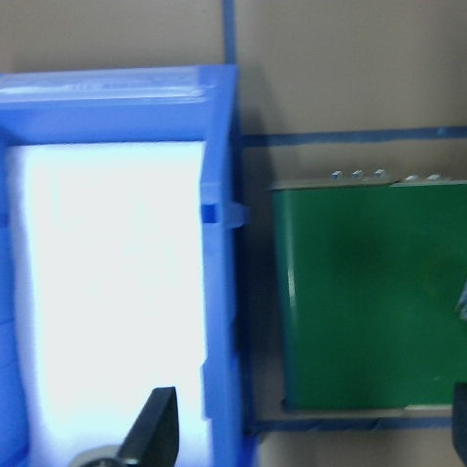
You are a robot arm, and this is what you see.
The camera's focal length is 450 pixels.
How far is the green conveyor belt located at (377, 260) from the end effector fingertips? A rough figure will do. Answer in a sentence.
Distance from the claw tips to the green conveyor belt located at (377, 260) is estimated at 15 centimetres.
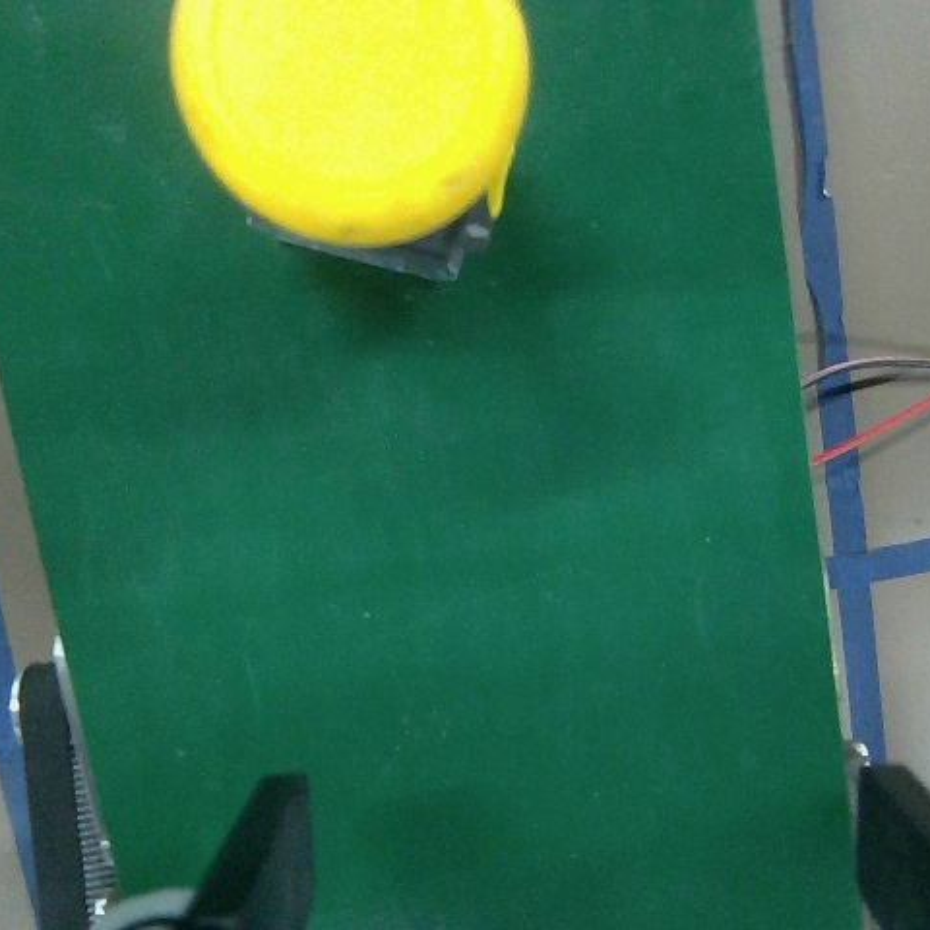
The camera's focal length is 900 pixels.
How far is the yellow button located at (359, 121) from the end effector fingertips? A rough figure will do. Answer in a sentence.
Distance from the claw tips to the yellow button located at (359, 121) is estimated at 12 centimetres.
